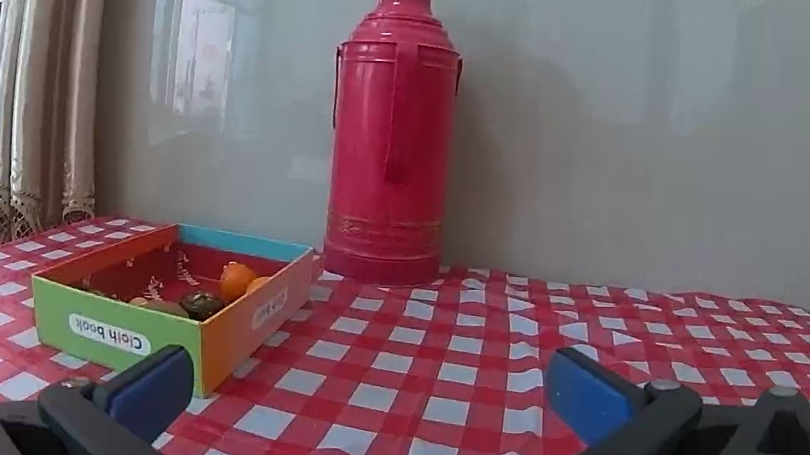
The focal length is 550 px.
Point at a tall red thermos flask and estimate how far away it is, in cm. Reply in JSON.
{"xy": [399, 67], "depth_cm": 56.2}
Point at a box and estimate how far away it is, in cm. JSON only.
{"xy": [167, 262], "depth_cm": 58.0}
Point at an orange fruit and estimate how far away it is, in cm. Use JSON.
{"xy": [236, 275], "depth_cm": 52.1}
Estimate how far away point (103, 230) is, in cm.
74.9
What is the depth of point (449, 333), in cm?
51.5
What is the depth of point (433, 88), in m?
0.611
